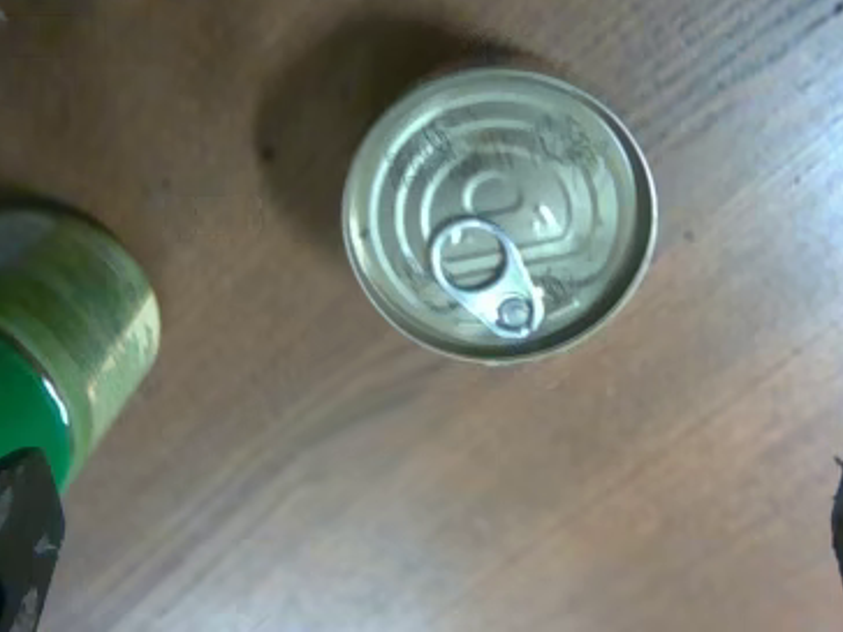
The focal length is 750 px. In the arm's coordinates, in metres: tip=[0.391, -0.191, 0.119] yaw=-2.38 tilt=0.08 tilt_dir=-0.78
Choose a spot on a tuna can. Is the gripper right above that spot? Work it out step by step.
Tuna can: pixel (501, 204)
Going straight down, the gripper lands at: (454, 222)
Gap right in the image ≈ 0.011 m
Gap up in the image ≈ 0.005 m
Image right, in the arm's axes = (cos(yaw), sin(yaw)) = (cos(-2.38), sin(-2.38)) = (-0.724, -0.690)
Image up, in the arm's axes = (-sin(yaw), cos(yaw)) = (0.690, -0.724)
Move = gap right · image right + gap up · image up = 0.011 · (-0.724, -0.690) + 0.005 · (0.690, -0.724) = (-0.005, -0.011) m
Goal = tip + move = (0.391, -0.191) + (-0.005, -0.011) = (0.386, -0.202) m
Distance to move = √((-0.005)² + (-0.011)²) = 0.012 m
Lined up (within 0.02 m)? 0.012 < 0.02, so yes
